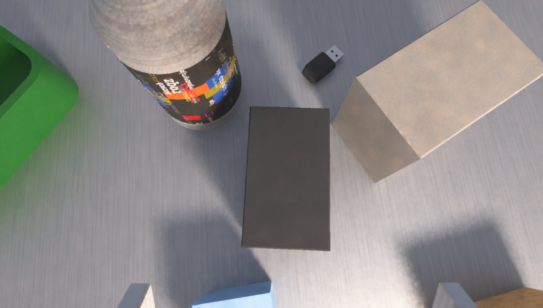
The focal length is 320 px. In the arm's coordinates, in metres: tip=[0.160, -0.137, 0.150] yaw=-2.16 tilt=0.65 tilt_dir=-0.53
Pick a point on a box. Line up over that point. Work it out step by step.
Box: pixel (288, 179)
Spot straight below the gripper: (285, 262)
Gap right in the image ≈ 0.000 m
Gap up in the image ≈ 0.048 m
Image right, in the arm's axes = (cos(yaw), sin(yaw)) = (cos(-2.16), sin(-2.16)) = (-0.556, -0.831)
Image up, in the arm's axes = (-sin(yaw), cos(yaw)) = (0.831, -0.556)
Move = gap right × image right + gap up × image up = 0.000 × (-0.556, -0.831) + 0.048 × (0.831, -0.556) = (0.040, -0.027) m
Target = tip + move = (0.160, -0.137) + (0.040, -0.027) = (0.200, -0.164) m
Length of the move = √(0.040² + (-0.027)²) = 0.048 m
Lined up before the move (within 0.02 m)? 0.048 ≥ 0.02, so no
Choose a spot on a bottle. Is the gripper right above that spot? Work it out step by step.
Bottle: pixel (176, 54)
Spot straight below the gripper: (285, 262)
Gap right in the image ≈ -0.054 m
Gap up in the image ≈ 0.102 m
Image right, in the arm's axes = (cos(yaw), sin(yaw)) = (cos(-2.16), sin(-2.16)) = (-0.556, -0.831)
Image up, in the arm's axes = (-sin(yaw), cos(yaw)) = (0.831, -0.556)
Move = gap right × image right + gap up × image up = -0.054 × (-0.556, -0.831) + 0.102 × (0.831, -0.556) = (0.115, -0.012) m
Target = tip + move = (0.160, -0.137) + (0.115, -0.012) = (0.275, -0.149) m
Length of the move = √(0.115² + (-0.012)²) = 0.116 m
Lined up (within 0.02 m)? 0.116 ≥ 0.02, so no
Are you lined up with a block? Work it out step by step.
Block: pixel (432, 90)
Spot straight below the gripper: (285, 262)
Gap right in the image ≈ 0.079 m
Gap up in the image ≈ 0.095 m
Image right, in the arm's axes = (cos(yaw), sin(yaw)) = (cos(-2.16), sin(-2.16)) = (-0.556, -0.831)
Image up, in the arm's axes = (-sin(yaw), cos(yaw)) = (0.831, -0.556)
Move = gap right × image right + gap up × image up = 0.079 × (-0.556, -0.831) + 0.095 × (0.831, -0.556) = (0.035, -0.118) m
Target = tip + move = (0.160, -0.137) + (0.035, -0.118) = (0.195, -0.255) m
Length of the move = √(0.035² + (-0.118)²) = 0.123 m
Lined up (within 0.02 m)? 0.123 ≥ 0.02, so no
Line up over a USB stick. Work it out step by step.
USB stick: pixel (322, 65)
Spot straight below the gripper: (285, 262)
Gap right in the image ≈ 0.030 m
Gap up in the image ≈ 0.153 m
Image right, in the arm's axes = (cos(yaw), sin(yaw)) = (cos(-2.16), sin(-2.16)) = (-0.556, -0.831)
Image up, in the arm's axes = (-sin(yaw), cos(yaw)) = (0.831, -0.556)
Move = gap right × image right + gap up × image up = 0.030 × (-0.556, -0.831) + 0.153 × (0.831, -0.556) = (0.110, -0.110) m
Target = tip + move = (0.160, -0.137) + (0.110, -0.110) = (0.270, -0.247) m
Length of the move = √(0.110² + (-0.110)²) = 0.156 m
Lined up before the move (within 0.02 m)? 0.156 ≥ 0.02, so no
